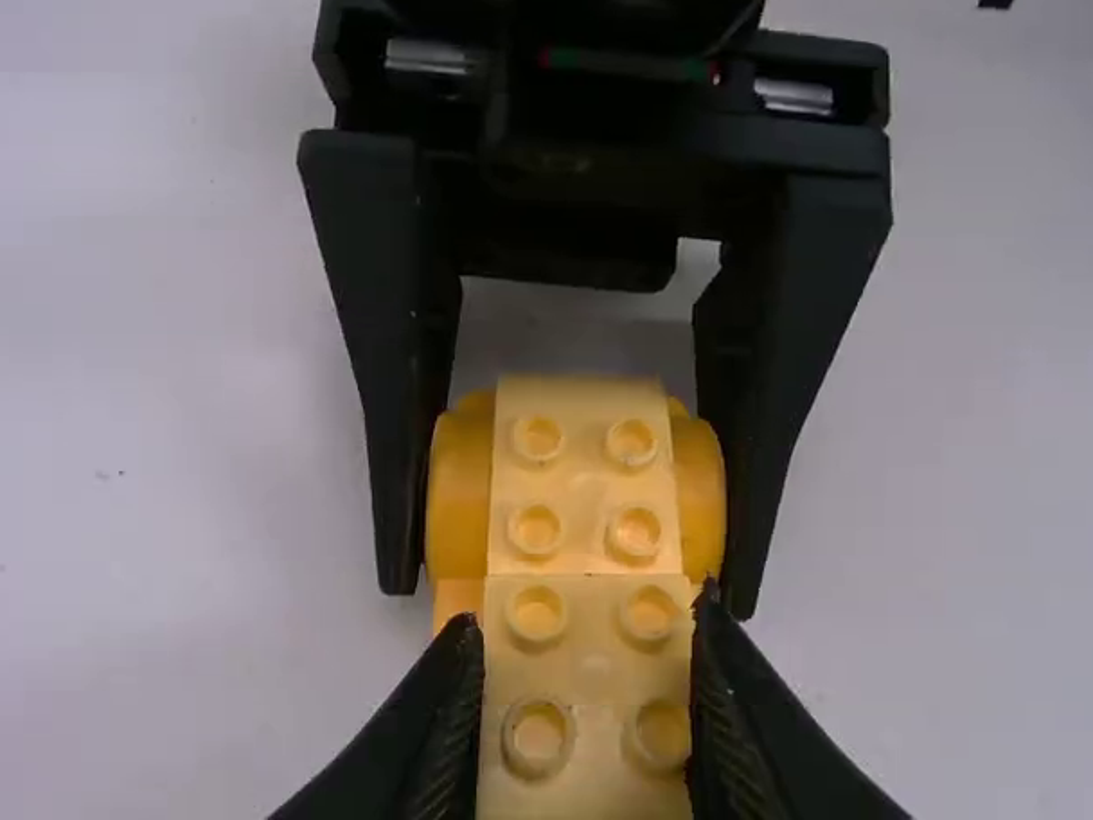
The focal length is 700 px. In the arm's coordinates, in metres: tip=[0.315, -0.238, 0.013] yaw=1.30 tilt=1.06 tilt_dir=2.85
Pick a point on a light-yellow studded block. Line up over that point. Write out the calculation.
Light-yellow studded block: at (588, 684)
Where the gripper would land: (588, 653)
Gap right in the image ≈ -0.001 m
Gap up in the image ≈ -0.004 m
Image right, in the arm's axes = (cos(yaw), sin(yaw)) = (cos(1.30), sin(1.30)) = (0.267, 0.964)
Image up, in the arm's axes = (-sin(yaw), cos(yaw)) = (-0.964, 0.267)
Move = gap right · image right + gap up · image up = -0.001 · (0.267, 0.964) + (-0.004) · (-0.964, 0.267) = (0.004, -0.002) m
Goal = tip + move = (0.315, -0.238) + (0.004, -0.002) = (0.319, -0.240) m
Length of the move = √(0.004² + (-0.002)²) = 0.004 m
Already lined up (within 0.02 m)? 0.004 < 0.02, so yes
